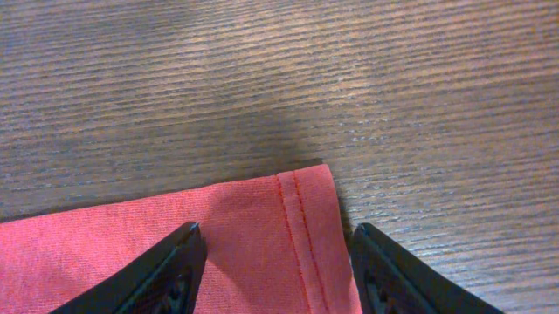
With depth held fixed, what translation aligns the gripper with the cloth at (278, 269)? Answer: 0.1 cm to the right; 0.8 cm down.
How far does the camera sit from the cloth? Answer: 10.1 cm.
